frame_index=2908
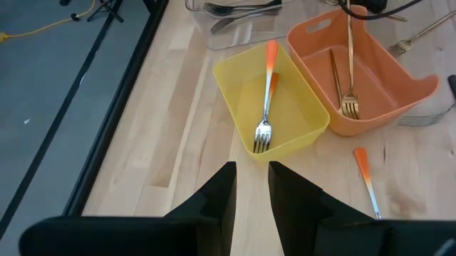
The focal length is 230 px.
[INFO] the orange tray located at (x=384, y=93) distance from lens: 15.3 inches
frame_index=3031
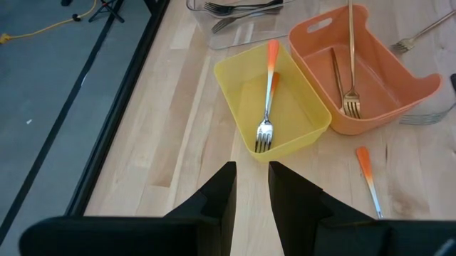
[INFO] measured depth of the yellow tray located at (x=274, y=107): 16.4 inches
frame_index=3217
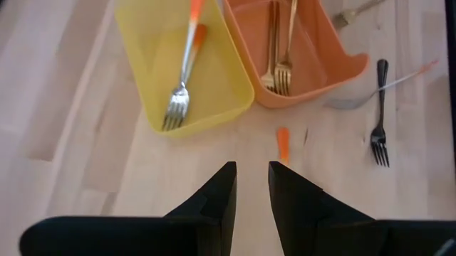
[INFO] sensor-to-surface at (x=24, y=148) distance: 11.8 inches
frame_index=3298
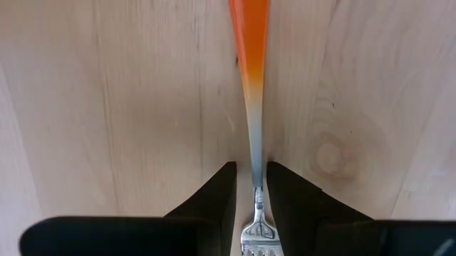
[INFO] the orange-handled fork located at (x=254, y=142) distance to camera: 4.0 inches
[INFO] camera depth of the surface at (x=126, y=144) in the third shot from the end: 17.4 inches
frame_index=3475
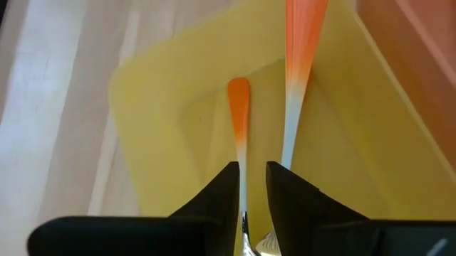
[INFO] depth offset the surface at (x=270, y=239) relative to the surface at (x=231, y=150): -0.9 inches
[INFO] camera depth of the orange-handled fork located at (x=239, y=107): 6.8 inches
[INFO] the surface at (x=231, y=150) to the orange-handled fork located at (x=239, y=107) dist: 1.3 inches
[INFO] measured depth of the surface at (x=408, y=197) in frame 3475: 5.6 inches
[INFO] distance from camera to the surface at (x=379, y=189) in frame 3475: 5.8 inches
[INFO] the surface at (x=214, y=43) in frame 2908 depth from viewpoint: 20.4 inches
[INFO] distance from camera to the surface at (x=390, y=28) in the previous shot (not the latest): 3.3 inches
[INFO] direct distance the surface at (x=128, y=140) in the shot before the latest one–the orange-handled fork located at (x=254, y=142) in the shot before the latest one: 2.4 inches
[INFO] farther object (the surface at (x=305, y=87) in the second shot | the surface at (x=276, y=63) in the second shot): the surface at (x=276, y=63) in the second shot
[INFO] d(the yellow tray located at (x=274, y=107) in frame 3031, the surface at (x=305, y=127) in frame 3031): 2.6 inches
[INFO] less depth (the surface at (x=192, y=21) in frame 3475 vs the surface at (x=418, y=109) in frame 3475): the surface at (x=418, y=109) in frame 3475
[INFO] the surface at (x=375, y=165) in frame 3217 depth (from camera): 13.1 inches
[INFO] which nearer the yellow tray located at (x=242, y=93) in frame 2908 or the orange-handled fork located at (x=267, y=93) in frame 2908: the orange-handled fork
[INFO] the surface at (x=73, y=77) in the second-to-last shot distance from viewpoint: 4.0 inches
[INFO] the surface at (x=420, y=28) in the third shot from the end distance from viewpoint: 15.5 inches
